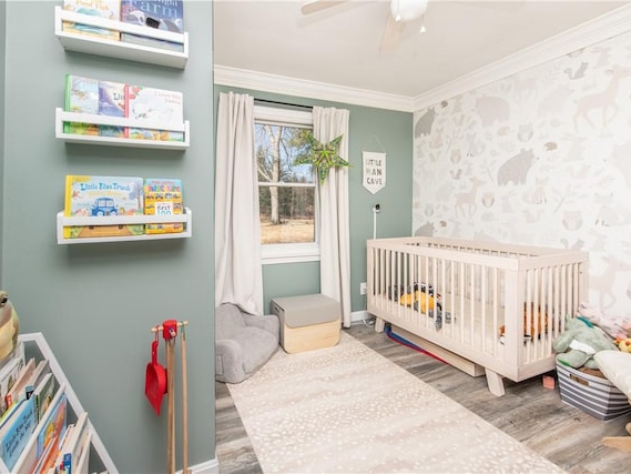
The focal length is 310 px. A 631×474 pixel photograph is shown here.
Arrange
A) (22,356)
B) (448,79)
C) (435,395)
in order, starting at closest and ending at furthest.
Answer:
(22,356) → (435,395) → (448,79)

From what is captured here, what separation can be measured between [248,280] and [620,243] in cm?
268

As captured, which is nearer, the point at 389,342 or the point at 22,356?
the point at 22,356

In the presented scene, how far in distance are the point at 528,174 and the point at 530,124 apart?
1.28ft

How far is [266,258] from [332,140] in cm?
130

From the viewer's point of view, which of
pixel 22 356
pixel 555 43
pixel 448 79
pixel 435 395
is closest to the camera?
pixel 22 356

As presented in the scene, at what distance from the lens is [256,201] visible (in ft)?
9.47

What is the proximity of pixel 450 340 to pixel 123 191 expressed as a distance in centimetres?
223

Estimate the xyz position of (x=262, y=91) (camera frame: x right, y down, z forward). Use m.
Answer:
(-0.50, -1.35, 2.90)

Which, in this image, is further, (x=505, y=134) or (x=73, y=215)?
(x=505, y=134)

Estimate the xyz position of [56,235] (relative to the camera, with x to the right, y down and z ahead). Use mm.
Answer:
(-918, -4, 1078)

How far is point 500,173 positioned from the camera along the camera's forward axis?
109 inches

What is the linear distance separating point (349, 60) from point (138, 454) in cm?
289

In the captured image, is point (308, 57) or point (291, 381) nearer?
point (291, 381)

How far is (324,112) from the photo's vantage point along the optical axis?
306 cm

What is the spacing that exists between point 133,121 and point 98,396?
1.02m

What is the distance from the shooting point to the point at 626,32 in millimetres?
2042

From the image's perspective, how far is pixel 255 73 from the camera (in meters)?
2.79

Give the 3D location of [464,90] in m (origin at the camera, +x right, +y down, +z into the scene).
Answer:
(1.40, -1.38, 3.02)

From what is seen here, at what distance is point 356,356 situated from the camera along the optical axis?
2531 millimetres

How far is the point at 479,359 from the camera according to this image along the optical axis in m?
2.09

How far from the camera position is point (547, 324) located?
209 cm

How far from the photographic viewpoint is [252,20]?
2056mm
